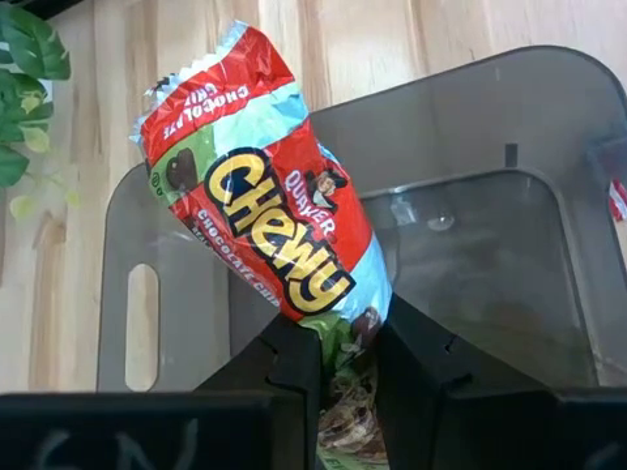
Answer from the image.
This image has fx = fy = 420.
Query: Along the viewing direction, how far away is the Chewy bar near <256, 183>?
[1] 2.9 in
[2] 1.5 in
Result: 1
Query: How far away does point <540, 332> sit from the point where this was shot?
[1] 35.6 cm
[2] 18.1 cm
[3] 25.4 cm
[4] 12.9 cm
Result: 2
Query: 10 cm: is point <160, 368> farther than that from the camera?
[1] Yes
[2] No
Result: 1
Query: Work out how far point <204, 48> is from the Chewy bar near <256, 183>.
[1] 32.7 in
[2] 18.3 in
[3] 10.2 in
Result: 3
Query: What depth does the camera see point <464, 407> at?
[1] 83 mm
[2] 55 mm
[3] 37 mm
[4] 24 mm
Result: 2
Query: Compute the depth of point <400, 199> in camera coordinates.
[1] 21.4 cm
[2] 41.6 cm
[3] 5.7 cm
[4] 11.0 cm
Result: 1
